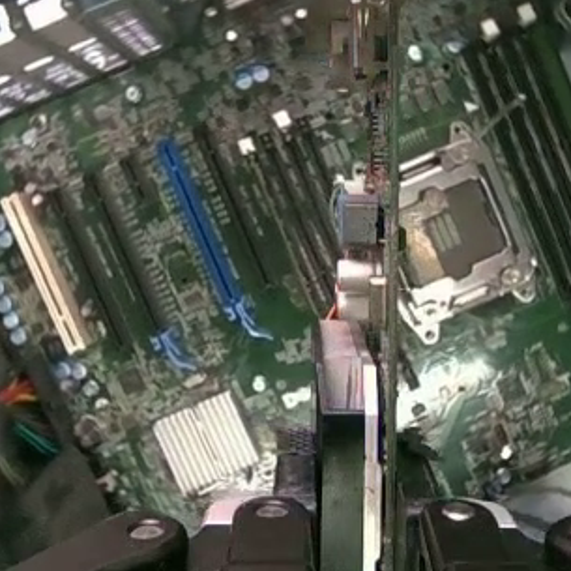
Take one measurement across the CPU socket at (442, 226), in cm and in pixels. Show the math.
True size ~ 8.2 cm
Edge pixels: (414, 162), (477, 304)
Apparent size = sqrt((477 - 414)**2 + (304 - 162)**2) = 155 px
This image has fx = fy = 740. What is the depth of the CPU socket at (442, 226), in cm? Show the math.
Distance = focal length * true size / apparent size = 740 * 8.2 / 155 = 39.1 cm
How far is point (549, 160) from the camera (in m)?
0.386
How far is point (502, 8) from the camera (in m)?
0.379
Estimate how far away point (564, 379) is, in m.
0.396
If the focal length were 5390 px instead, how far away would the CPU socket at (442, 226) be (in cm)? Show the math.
Distance = focal length * true size / apparent size = 5390 * 8.2 / 155 = 285.1 cm
